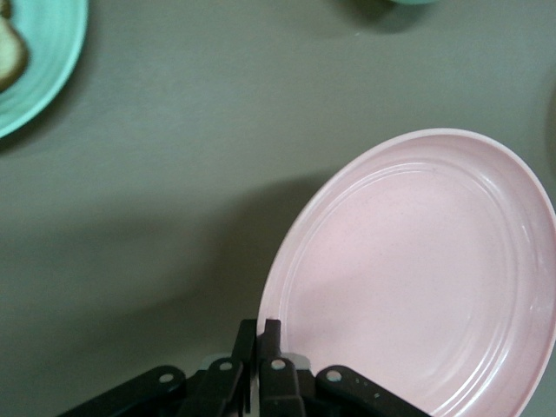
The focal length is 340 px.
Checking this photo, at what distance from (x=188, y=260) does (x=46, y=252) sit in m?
0.094

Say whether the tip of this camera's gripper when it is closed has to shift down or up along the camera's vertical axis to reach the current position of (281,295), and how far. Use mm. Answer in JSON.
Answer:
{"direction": "up", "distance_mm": 24}

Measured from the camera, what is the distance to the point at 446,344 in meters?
0.197

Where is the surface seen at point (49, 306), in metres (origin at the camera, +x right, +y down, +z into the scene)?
(-0.159, 0.064, 0.229)

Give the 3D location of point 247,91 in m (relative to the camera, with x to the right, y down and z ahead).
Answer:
(-0.026, -0.095, 0.263)

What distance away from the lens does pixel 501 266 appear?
0.194 metres

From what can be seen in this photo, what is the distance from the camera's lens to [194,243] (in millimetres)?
261

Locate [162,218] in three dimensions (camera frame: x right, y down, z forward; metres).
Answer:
(-0.088, 0.005, 0.250)

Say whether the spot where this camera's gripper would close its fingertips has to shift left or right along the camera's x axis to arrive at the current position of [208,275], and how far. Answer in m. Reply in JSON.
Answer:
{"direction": "left", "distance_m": 0.047}

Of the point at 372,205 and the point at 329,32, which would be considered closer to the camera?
the point at 372,205

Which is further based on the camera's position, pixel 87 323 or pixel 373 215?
pixel 87 323

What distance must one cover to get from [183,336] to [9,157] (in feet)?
0.566

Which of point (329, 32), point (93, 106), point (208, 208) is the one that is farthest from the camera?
point (329, 32)

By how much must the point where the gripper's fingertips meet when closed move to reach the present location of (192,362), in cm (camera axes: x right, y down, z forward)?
(-6.1, 6.0, 10.7)

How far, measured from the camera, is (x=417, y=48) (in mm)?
319

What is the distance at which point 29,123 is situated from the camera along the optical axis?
8.39 inches

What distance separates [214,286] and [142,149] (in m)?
0.118

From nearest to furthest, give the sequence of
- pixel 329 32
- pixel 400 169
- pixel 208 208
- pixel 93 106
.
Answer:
pixel 400 169 → pixel 93 106 → pixel 208 208 → pixel 329 32

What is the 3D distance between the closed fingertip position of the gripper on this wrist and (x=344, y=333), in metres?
0.045

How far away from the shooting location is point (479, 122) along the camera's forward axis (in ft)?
1.188

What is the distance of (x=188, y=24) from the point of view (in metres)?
0.241

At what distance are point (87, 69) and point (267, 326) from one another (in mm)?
202

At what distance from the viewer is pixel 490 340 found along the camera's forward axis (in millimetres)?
200

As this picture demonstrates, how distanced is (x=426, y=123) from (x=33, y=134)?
12.95 inches

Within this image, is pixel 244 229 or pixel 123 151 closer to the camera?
pixel 123 151

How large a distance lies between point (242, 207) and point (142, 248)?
0.268 feet

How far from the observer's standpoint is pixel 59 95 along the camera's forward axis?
0.712 feet
